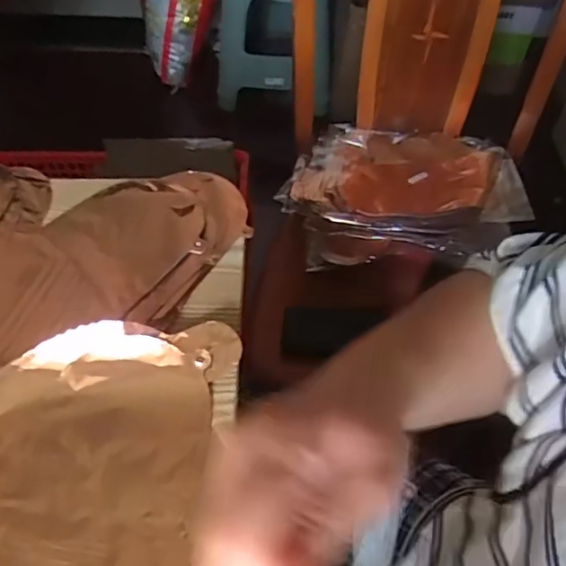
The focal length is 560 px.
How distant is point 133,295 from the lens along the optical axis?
449mm

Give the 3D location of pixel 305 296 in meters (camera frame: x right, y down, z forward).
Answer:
(0.038, 0.023, 0.921)

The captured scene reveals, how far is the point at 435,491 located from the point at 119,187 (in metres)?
0.42

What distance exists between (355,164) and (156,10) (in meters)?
1.44

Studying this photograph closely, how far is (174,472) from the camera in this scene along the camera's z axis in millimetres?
359

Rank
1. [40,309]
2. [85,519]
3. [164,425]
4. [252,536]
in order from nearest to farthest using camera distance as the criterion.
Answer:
[252,536]
[85,519]
[164,425]
[40,309]

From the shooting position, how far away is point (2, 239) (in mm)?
490

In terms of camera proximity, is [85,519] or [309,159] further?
[309,159]

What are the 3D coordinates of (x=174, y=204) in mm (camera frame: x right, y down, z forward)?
(-101, -73, 519)

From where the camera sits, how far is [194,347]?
0.40m

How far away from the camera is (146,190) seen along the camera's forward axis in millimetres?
528

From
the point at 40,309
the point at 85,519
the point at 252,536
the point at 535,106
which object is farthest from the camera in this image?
the point at 535,106

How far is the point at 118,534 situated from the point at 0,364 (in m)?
0.16

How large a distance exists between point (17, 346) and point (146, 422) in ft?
0.41

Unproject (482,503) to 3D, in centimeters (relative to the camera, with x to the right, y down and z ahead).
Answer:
(13.3, 14.6, 37.1)

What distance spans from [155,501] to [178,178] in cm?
30.1

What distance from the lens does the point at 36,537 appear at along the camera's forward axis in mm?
331

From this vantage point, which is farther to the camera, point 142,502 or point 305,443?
point 142,502

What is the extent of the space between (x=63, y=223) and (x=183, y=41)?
1805 mm

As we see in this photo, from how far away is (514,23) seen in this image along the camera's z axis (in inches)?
87.11

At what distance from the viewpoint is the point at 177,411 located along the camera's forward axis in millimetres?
380

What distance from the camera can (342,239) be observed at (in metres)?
0.85

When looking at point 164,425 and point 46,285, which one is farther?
point 46,285
